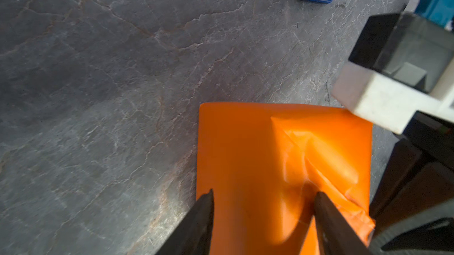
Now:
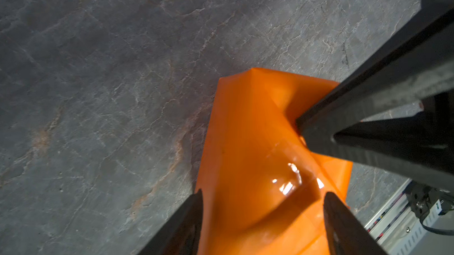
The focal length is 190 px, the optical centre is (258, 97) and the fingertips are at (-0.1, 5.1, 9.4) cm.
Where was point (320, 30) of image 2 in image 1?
[308, 70]
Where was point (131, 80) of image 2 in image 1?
[111, 121]
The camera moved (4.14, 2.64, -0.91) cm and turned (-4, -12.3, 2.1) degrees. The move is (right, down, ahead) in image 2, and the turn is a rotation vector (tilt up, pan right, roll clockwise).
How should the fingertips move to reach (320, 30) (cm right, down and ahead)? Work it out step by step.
In image 1: (308, 70)
Lens distortion: small
With the camera's turn undone = (308, 70) rotated by (4, 12.3, -2.1) degrees = (355, 51)
Parallax in x = 355 - 320 = 35 px
Pixels from centre = 355 - 258 = 97 px
Depth = (focal length × move right - pixels from centre × move ahead) / parallax = (190 × 4.14 - 97 × (-0.91)) / 35 = (786.6 - (-88.27)) / 35 = 874.87 / 35 = 25.0 cm
Right of the camera ≈ 8.2 cm
Down from the camera ≈ -8.3 cm
Offset = (right, down, depth) - fingertips = (8.2, -8.3, 25.0) - (-0.1, 5.1, 9.4) = (8.3, -13.4, 15.6) cm
If I closed now, would that point be between the fingertips? no
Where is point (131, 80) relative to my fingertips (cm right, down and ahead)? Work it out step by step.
In image 1: (111, 121)
Lens distortion: small
With the camera's turn undone = (111, 121) rotated by (4, 12.3, -2.1) degrees = (169, 109)
Parallax in x = 169 - 131 = 38 px
Pixels from centre = 169 - 258 = -89 px
Depth = (focal length × move right - pixels from centre × move ahead) / parallax = (190 × 4.14 - (-89) × (-0.91)) / 38 = (786.6 - 80.99) / 38 = 705.61 / 38 = 18.6 cm
Right of the camera ≈ -12.6 cm
Down from the camera ≈ -1.6 cm
Offset = (right, down, depth) - fingertips = (-12.6, -1.6, 18.6) - (-0.1, 5.1, 9.4) = (-12.5, -6.7, 9.2) cm
If I closed now, would that point be between the fingertips? no
